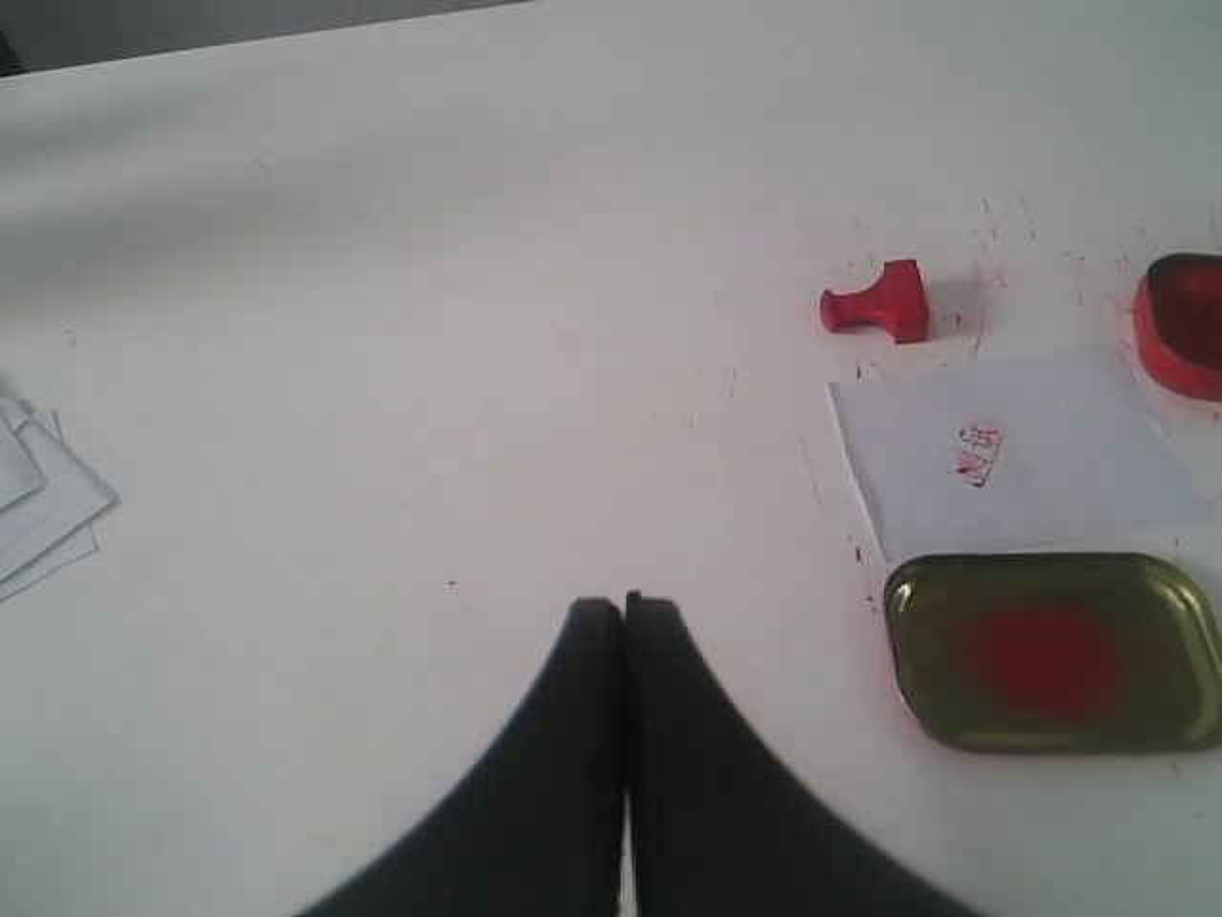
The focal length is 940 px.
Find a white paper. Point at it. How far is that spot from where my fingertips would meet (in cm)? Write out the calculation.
Where the fingertips would meet: pixel (621, 666), depth ≈ 12.0 cm
White paper: pixel (1083, 467), depth ≈ 44.8 cm
Ahead = object depth - fingertip depth = 44.8 - 12.0 = 32.8 cm
Right of the fingertips ≈ 22.3 cm
Down from the fingertips ≈ -0.8 cm
Distance = √(ahead² + right² + down²) = √(32.8² + 22.3² + (-0.8)²) = 39.7 cm
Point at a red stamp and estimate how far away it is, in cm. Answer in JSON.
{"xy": [978, 438], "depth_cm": 46.2}
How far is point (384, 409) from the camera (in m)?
0.496
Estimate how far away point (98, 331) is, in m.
0.545
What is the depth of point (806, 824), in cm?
7.0
